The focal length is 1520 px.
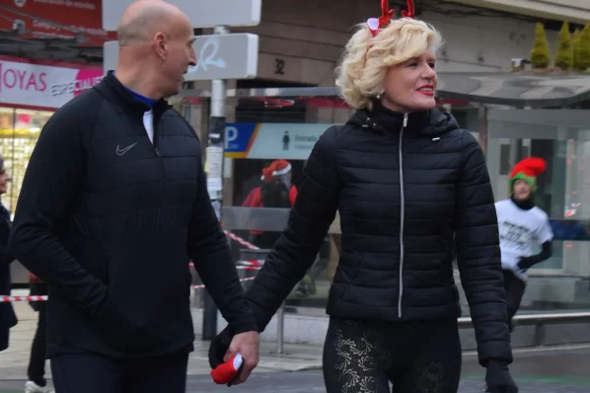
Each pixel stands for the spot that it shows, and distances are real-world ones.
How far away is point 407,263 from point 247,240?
476 inches

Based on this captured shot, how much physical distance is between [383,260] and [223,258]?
49cm

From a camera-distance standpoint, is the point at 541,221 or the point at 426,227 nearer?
the point at 426,227

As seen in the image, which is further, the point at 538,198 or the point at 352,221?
the point at 538,198

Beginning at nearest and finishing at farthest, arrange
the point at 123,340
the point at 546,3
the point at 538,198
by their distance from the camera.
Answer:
the point at 123,340
the point at 538,198
the point at 546,3

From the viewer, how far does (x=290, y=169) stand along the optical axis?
1648cm

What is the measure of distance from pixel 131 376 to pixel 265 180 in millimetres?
12214

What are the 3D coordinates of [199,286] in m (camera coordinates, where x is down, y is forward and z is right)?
(1.02, 17.21, -1.08)

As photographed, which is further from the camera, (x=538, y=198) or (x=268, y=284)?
(x=538, y=198)

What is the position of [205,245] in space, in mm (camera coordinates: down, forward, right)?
(150, 4671, -274)

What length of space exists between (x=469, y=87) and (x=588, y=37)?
331cm

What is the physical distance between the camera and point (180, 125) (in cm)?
460

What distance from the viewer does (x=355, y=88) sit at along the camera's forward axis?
15.9 ft

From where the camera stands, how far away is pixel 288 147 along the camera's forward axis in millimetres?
16526

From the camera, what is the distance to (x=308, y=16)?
25.2 m

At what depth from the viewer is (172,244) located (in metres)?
4.42

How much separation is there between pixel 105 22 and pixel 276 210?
3087 millimetres

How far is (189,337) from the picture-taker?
4.46 meters

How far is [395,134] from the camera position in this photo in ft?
15.6

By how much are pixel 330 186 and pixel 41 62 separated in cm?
1689

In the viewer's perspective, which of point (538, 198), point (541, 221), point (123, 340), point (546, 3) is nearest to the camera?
point (123, 340)

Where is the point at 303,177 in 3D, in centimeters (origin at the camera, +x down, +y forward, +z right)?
(-6, 492, 3)

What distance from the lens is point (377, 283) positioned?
182 inches
